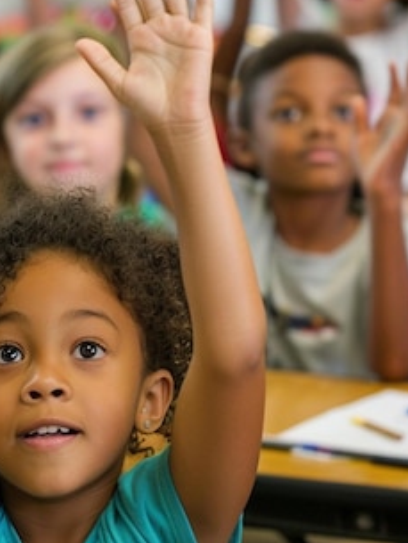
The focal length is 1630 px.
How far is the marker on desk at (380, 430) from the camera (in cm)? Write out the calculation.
Endpoints: (351, 417), (402, 439)
Real span ≈ 7.8 cm
Apparent span = √((402 − 351)² + (439 − 417)²) = 56 px
Distance = focal length × real span / apparent span = 1630 × 7.8 / 56 = 227.0 cm
